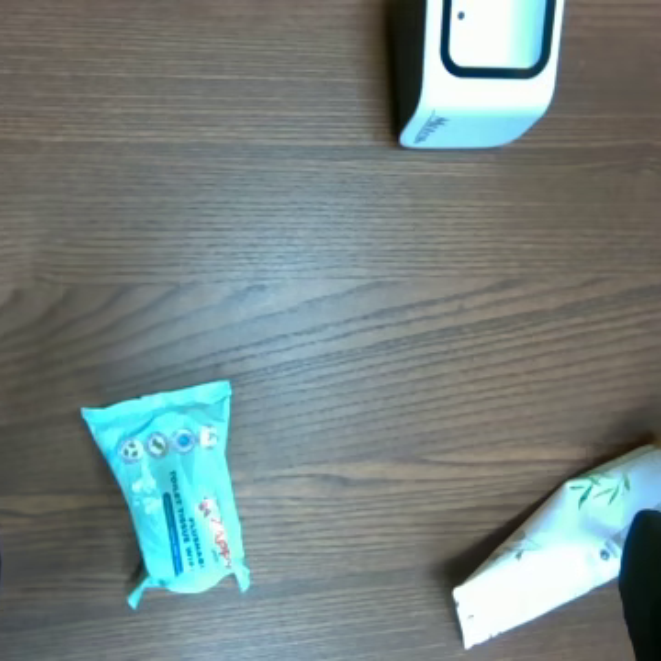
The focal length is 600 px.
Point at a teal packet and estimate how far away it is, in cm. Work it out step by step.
Position in the image: (160, 432)
Edges: (155, 396), (195, 592)
Size in pixels = √((195 - 155)² + (592 - 396)²) = 200 px
Physical size ≈ 11.7 cm
Distance = focal length × physical size / size in pixels = 600 × 11.7 / 200 = 35.1 cm
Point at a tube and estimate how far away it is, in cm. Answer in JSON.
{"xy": [557, 559], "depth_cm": 39.1}
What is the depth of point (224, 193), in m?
0.384
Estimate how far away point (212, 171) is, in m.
0.383
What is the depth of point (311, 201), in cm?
39.6
